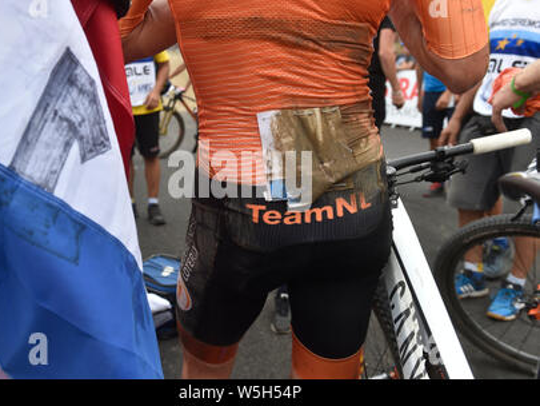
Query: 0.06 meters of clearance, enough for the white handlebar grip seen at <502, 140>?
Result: yes
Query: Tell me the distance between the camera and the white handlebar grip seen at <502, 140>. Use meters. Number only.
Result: 1.4
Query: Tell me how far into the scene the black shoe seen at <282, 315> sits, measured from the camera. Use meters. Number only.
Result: 2.3
